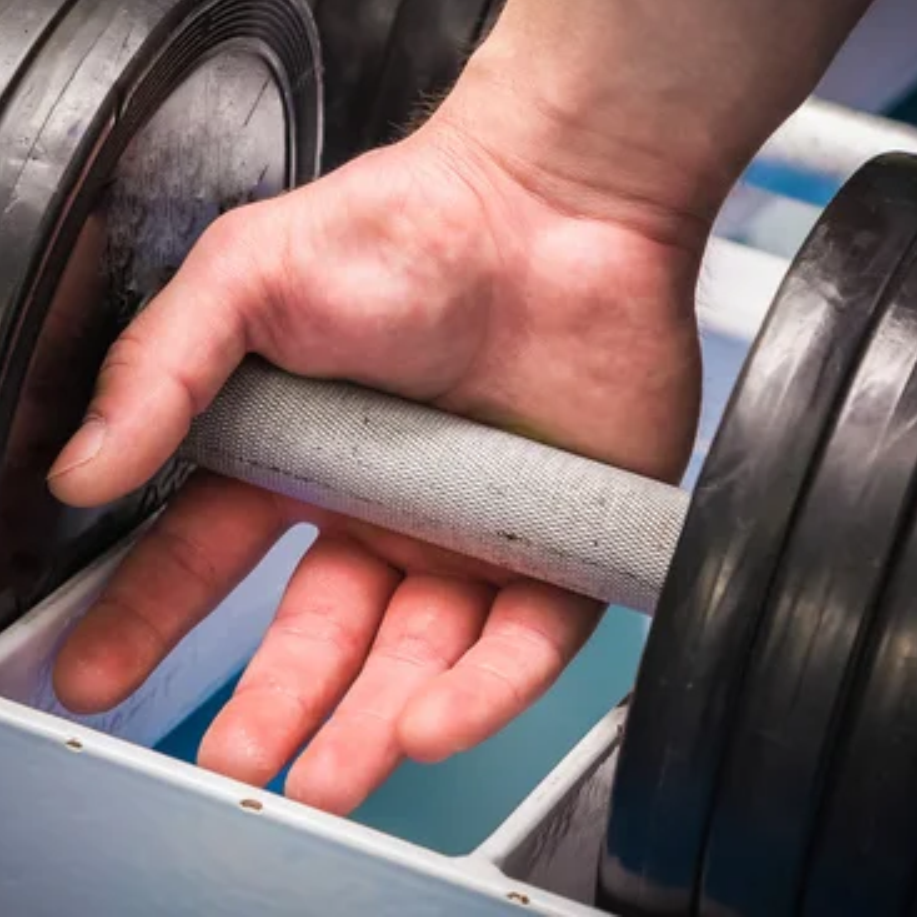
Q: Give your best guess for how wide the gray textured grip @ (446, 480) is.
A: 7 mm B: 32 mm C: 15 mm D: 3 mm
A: B
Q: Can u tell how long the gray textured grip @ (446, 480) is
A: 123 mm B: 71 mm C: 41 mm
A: A
